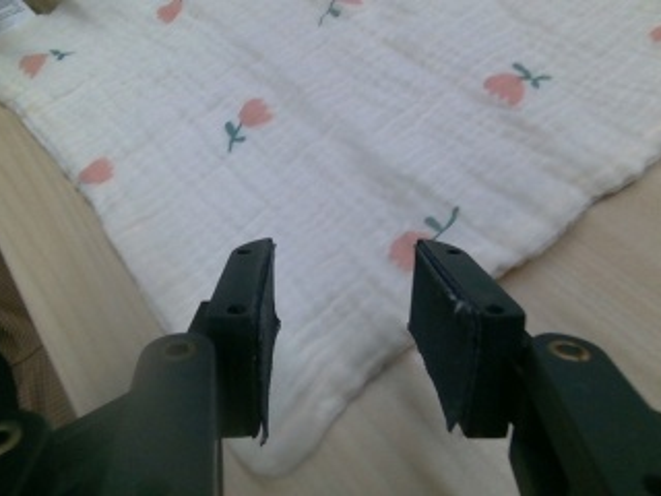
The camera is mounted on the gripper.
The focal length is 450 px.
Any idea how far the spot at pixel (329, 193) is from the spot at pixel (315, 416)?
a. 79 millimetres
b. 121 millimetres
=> a
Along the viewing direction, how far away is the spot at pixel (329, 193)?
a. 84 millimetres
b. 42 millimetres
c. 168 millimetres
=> c
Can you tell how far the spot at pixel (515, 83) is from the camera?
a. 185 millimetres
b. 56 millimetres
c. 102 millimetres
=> a
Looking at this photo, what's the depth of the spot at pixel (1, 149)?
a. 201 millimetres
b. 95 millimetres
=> a
